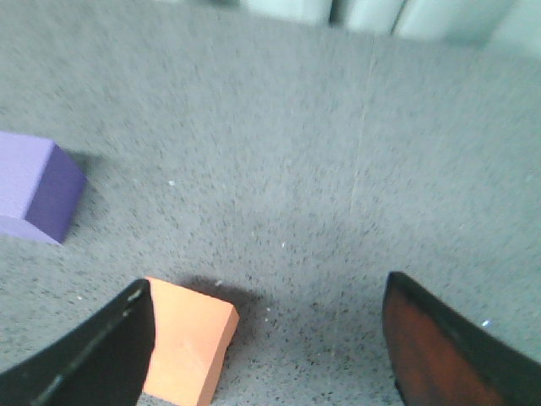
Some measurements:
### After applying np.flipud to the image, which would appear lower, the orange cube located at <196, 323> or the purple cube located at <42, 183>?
the purple cube

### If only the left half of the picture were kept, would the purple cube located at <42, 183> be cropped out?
no

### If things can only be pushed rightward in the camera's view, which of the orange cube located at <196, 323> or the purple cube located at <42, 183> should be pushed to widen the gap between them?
the orange cube

